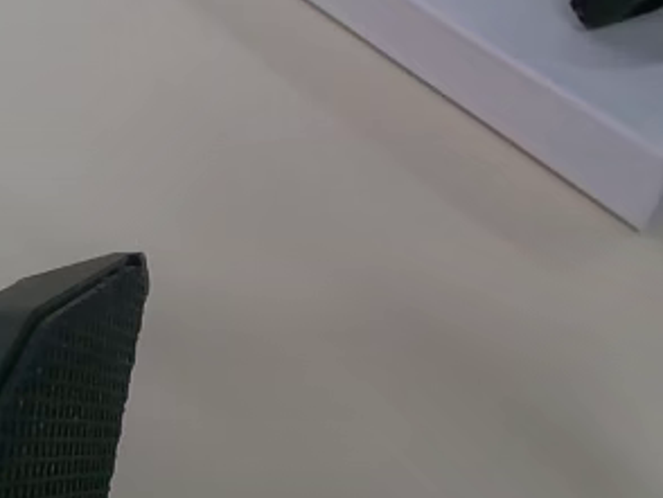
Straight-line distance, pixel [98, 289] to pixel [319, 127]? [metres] Around 0.137 metres.
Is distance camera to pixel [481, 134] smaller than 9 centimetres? No.
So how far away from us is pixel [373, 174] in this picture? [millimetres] Around 212 millimetres.
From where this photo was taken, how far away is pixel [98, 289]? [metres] Around 0.088 metres.
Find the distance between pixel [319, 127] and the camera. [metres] Around 0.219 metres.
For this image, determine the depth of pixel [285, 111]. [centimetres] Around 22.2 centimetres.
